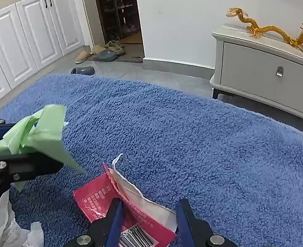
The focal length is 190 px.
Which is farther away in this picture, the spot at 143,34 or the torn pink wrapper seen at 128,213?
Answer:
the spot at 143,34
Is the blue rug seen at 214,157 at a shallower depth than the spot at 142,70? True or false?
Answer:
true
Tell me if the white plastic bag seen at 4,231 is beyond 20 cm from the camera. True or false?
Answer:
false
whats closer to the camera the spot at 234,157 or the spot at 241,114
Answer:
the spot at 234,157
